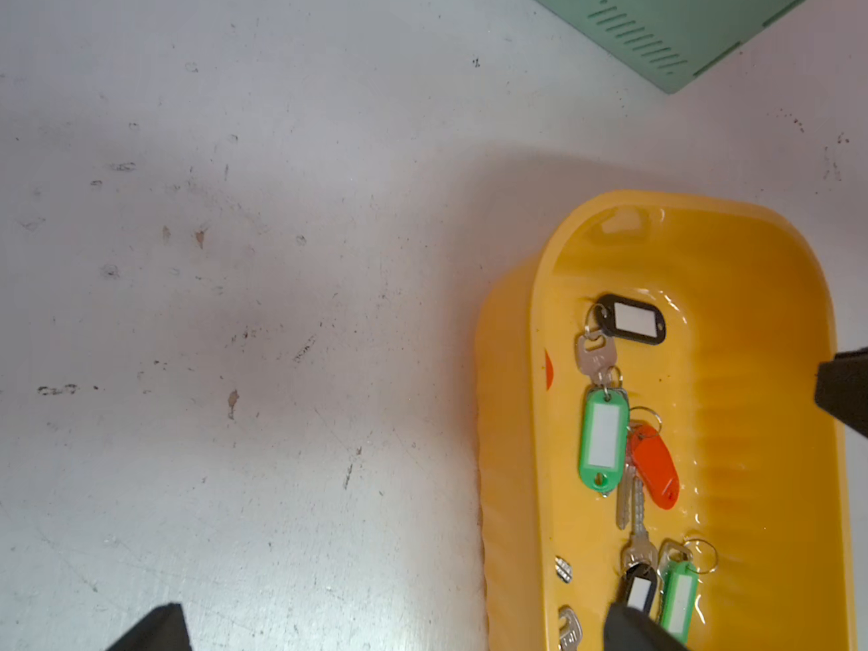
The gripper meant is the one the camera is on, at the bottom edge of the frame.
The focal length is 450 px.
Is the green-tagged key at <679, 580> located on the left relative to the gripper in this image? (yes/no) No.
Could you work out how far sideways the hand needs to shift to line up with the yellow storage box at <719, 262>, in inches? Right 6.3 inches.
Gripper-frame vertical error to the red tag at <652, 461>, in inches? Down 2.3 inches.
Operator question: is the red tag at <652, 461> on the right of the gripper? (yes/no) Yes.
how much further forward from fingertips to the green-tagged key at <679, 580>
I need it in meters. 0.108 meters.
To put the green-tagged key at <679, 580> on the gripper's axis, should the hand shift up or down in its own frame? Down.
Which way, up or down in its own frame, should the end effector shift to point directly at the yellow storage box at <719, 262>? Up.
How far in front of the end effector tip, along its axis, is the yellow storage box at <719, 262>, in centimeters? 15.6 centimeters.
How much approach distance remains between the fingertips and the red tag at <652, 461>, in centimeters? 13.6 centimeters.
